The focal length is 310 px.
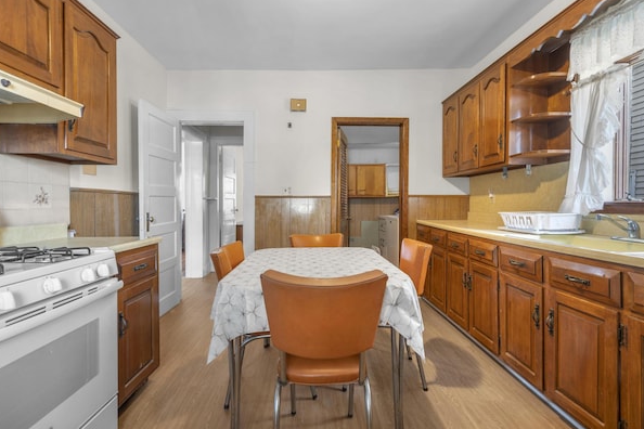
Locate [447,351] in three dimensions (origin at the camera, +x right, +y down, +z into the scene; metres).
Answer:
(0.95, 1.04, 2.35)

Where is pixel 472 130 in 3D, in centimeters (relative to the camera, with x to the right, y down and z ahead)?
(146, -82, 297)

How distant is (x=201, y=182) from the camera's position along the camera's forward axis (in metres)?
4.39

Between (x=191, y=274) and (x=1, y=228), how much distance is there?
300 centimetres

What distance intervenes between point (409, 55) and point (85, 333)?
11.5 ft

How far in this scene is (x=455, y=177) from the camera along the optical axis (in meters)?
3.66

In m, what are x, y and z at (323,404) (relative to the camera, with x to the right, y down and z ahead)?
(0.01, 1.07, 1.75)

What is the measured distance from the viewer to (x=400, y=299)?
1274 millimetres

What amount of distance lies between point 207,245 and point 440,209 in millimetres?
3304

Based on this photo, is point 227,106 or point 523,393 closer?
point 523,393

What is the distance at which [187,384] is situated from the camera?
6.40 ft

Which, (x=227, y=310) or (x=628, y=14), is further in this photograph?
(x=628, y=14)

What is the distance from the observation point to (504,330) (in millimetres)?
2039

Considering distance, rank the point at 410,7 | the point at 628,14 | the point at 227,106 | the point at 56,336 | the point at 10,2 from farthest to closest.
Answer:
1. the point at 227,106
2. the point at 410,7
3. the point at 628,14
4. the point at 10,2
5. the point at 56,336

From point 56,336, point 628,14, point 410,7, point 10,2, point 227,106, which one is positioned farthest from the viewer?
point 227,106

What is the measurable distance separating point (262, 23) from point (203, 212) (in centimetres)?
270

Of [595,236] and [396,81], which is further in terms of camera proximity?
[396,81]

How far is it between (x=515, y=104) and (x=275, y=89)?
2468 millimetres

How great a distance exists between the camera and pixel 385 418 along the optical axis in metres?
1.62

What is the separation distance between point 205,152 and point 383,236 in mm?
3327

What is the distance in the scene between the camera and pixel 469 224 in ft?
9.86

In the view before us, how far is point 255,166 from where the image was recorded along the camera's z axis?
11.8 ft

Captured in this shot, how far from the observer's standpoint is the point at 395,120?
363 centimetres
